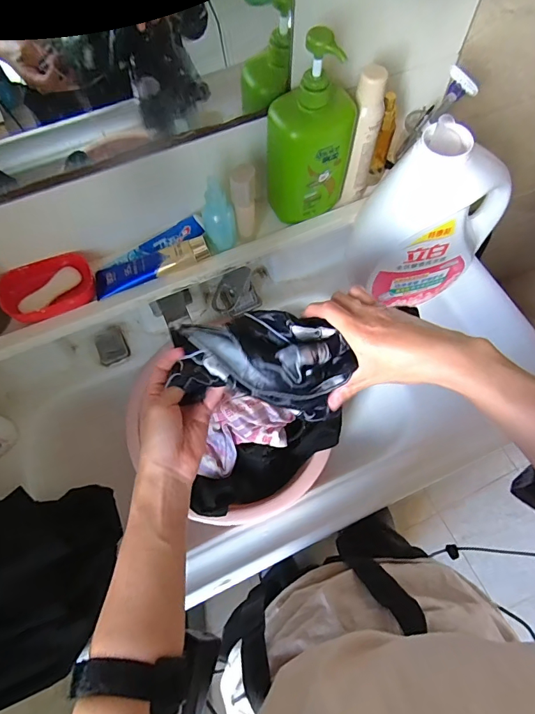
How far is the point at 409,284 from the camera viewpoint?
63.2 cm

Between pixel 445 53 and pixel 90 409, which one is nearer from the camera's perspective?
pixel 445 53

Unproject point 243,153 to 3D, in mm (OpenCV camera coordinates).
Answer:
(-31, -266, 549)

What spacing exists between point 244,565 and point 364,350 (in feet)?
1.192

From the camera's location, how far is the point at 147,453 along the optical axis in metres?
0.379

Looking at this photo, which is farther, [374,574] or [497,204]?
[497,204]

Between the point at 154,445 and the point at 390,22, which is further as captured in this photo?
the point at 390,22

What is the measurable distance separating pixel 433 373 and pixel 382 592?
0.760 feet

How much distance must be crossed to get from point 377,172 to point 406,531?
1.021 m

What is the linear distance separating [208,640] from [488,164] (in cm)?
57.6

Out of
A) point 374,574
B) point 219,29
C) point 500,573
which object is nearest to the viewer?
point 374,574

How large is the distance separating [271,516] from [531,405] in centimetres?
39.4

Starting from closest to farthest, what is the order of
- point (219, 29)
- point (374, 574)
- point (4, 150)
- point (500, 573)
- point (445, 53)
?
point (374, 574)
point (445, 53)
point (4, 150)
point (219, 29)
point (500, 573)

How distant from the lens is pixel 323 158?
1.687 ft

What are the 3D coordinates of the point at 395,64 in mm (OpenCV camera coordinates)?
(165, -377, 541)

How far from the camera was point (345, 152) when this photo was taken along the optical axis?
0.529 metres

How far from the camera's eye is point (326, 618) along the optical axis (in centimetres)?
41.0

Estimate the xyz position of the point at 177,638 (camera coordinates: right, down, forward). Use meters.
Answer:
(-0.071, 0.221, 0.330)

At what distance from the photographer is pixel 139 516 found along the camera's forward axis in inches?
14.33

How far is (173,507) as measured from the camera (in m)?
0.373

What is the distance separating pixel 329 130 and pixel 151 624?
0.523m

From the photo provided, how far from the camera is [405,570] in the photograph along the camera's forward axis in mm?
473

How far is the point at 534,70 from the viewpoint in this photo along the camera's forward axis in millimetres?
670
